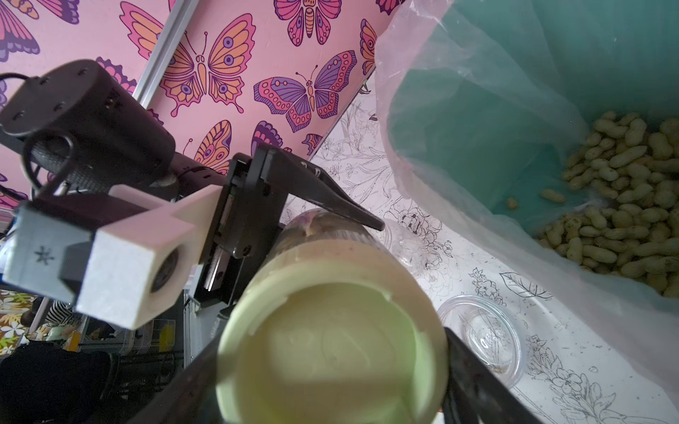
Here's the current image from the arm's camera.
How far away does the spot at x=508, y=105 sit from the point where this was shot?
~21.3 centimeters
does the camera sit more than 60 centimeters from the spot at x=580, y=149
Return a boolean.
false
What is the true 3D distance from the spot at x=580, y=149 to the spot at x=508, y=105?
~15.4 centimeters
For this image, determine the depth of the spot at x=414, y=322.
~7.4 centimeters
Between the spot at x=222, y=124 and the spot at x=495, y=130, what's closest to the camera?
the spot at x=495, y=130
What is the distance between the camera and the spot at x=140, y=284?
~7.8 centimeters
